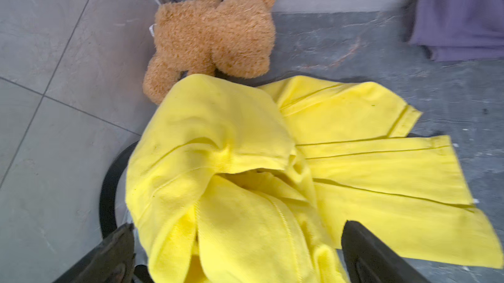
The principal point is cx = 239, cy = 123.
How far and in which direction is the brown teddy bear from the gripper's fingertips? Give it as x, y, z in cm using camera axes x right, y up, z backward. (-4.5, 17.7, -24.6)
